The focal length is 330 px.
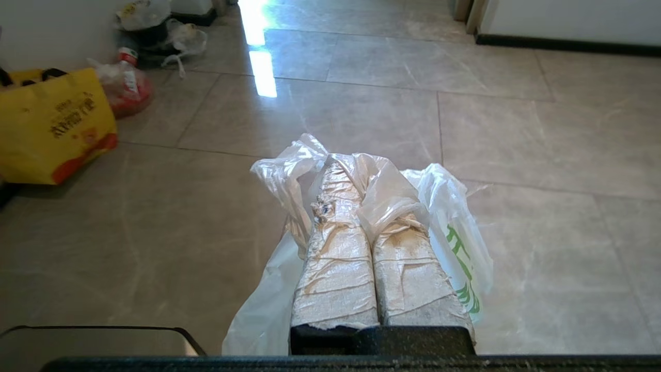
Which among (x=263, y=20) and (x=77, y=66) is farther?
(x=263, y=20)

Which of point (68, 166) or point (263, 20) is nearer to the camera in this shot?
point (68, 166)

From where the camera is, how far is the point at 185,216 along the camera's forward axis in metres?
0.896

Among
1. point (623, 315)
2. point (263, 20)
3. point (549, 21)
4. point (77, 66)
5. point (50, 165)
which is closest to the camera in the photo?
point (623, 315)

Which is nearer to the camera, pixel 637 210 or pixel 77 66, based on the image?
pixel 637 210

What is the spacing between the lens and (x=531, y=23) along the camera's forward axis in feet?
4.474

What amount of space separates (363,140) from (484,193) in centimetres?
39.2

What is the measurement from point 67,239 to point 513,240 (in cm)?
113.7

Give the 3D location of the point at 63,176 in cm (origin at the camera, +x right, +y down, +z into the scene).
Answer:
(-72.8, -2.9, 90.5)

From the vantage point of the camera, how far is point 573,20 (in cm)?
133.1

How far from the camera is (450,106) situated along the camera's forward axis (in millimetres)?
1175

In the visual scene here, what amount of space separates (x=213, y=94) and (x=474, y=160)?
3.061 ft

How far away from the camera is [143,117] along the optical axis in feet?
3.777

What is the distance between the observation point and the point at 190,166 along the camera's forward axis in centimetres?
100.7

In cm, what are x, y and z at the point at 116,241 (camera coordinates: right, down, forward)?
(-54.4, 13.6, 84.8)

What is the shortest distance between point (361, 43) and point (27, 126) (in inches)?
46.34

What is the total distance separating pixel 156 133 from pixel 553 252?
121.3 cm

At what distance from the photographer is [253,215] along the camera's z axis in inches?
35.14

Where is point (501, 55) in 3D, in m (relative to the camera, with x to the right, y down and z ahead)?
(0.715, -0.551, 1.383)

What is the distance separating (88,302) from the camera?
75.1 cm

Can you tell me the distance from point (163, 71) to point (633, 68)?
6.194 ft

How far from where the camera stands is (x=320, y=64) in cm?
134.0

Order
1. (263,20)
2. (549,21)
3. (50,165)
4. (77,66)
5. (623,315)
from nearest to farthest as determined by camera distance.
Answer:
(623,315) < (50,165) < (77,66) < (549,21) < (263,20)
